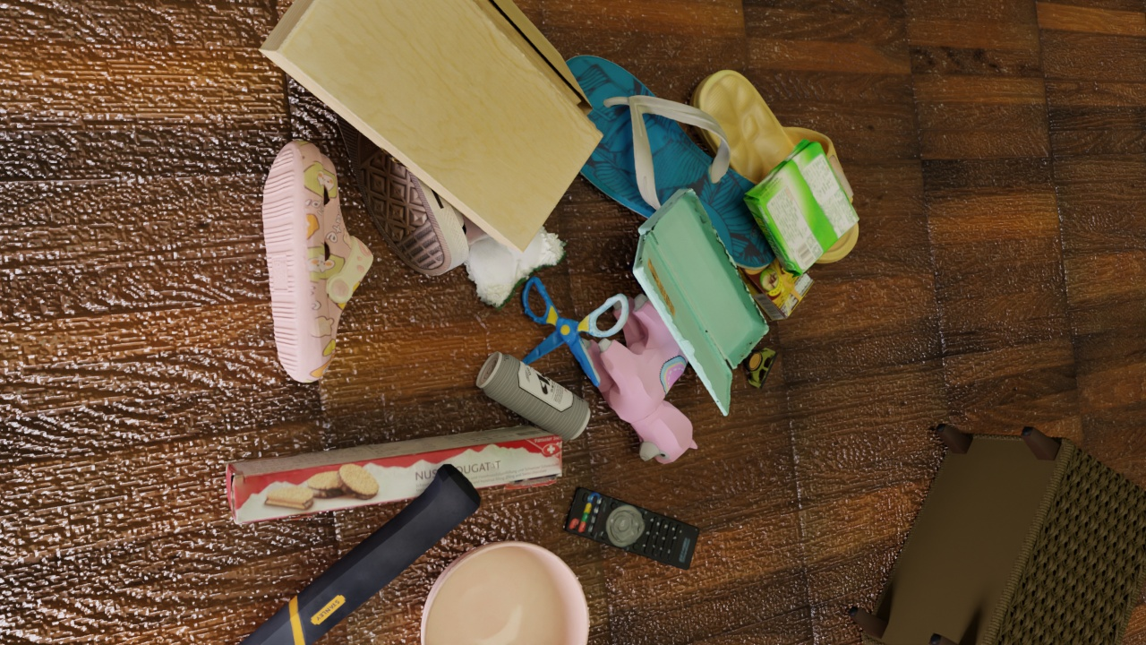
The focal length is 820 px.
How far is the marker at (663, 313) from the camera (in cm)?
85.0
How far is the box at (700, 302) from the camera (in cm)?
79.2
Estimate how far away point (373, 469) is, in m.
0.679
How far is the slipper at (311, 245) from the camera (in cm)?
67.9
